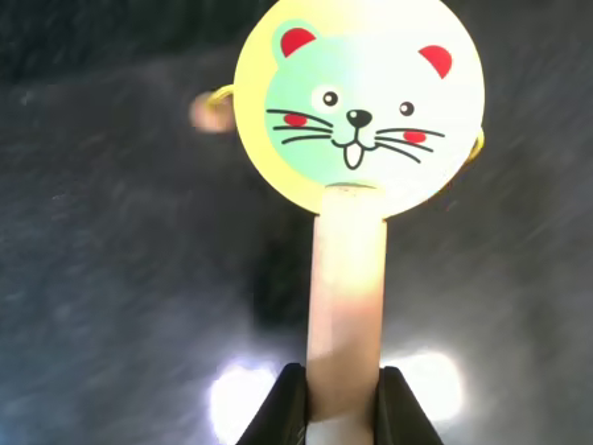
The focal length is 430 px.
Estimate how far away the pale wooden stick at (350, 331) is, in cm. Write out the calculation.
Actual size: about 1.5 cm
Opposite edges: (307, 329), (381, 333)
Size in the image = sqrt((381 - 307)^2 + (333 - 329)^2) = 74 px
Depth = focal length * actual size / size in the image = 430 * 1.5 / 74 = 8.7 cm
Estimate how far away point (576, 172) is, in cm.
21.0
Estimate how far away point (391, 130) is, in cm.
8.3
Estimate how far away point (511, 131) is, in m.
0.208
